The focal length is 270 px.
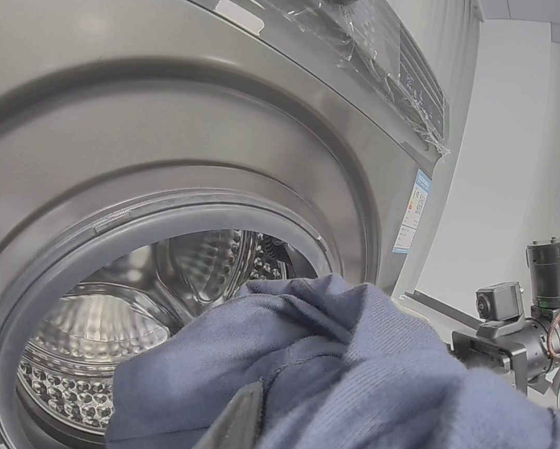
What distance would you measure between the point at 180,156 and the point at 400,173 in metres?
0.23

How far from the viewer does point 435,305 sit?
218.0cm

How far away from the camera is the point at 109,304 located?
40.9 centimetres

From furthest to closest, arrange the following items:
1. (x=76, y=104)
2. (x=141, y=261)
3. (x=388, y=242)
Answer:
(x=141, y=261)
(x=388, y=242)
(x=76, y=104)

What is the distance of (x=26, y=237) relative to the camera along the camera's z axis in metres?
0.10

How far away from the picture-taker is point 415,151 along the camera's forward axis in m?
0.29

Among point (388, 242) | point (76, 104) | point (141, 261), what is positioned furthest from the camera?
point (141, 261)

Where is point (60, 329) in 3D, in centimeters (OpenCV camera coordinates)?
(-37.3, 17.1, 36.1)

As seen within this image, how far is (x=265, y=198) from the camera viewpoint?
0.610ft

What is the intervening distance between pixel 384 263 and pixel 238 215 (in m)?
0.23

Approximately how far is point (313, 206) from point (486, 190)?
2.48 m

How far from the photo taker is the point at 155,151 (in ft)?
0.43

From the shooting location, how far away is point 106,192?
121 millimetres

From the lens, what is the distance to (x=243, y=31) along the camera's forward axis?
0.420 feet

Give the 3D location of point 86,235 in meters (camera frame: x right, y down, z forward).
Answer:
(-0.094, 0.004, 0.115)

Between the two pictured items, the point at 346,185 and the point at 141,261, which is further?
the point at 141,261

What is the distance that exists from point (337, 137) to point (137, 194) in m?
0.15

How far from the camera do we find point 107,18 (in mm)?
88

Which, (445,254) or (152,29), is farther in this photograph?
(445,254)

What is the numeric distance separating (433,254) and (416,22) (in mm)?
1850

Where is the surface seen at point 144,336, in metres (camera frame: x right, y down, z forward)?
(-0.256, 0.208, 0.451)

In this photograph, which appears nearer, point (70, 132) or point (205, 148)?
point (70, 132)

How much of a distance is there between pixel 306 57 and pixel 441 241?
2.52 m
